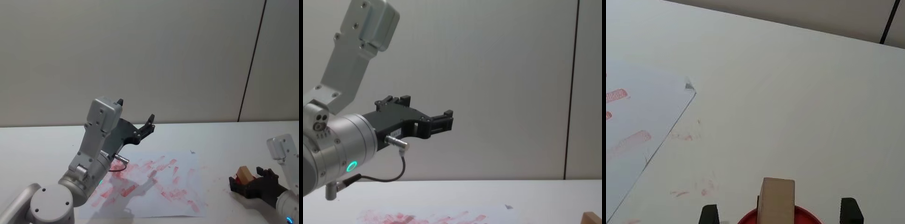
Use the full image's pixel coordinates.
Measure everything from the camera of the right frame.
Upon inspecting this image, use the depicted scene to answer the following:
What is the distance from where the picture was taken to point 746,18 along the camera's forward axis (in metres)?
0.366

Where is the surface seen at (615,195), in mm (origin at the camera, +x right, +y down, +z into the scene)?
(-103, 62, 216)

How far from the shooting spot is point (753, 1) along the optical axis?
372mm

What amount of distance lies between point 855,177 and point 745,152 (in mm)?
94

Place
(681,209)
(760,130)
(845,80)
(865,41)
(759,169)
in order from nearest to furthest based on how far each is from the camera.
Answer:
(681,209) → (759,169) → (760,130) → (845,80) → (865,41)

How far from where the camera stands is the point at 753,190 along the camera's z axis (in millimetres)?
221

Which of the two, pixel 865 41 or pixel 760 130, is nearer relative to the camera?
pixel 760 130

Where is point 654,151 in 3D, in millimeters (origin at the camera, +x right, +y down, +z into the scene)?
(-82, 33, 242)

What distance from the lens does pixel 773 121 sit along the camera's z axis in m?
0.266

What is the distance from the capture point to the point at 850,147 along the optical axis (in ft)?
0.818

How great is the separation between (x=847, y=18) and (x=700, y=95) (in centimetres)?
19.8

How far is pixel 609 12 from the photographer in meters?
0.357

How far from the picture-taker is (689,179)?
0.744 feet

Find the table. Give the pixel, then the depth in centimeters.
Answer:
(684, 180), 22.6 centimeters

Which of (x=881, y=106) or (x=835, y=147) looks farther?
(x=881, y=106)

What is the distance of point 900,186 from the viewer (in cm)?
22.6

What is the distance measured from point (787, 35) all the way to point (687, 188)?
21.2cm

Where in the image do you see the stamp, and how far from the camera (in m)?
(777,219), 0.167 m

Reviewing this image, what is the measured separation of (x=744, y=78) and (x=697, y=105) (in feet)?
0.182
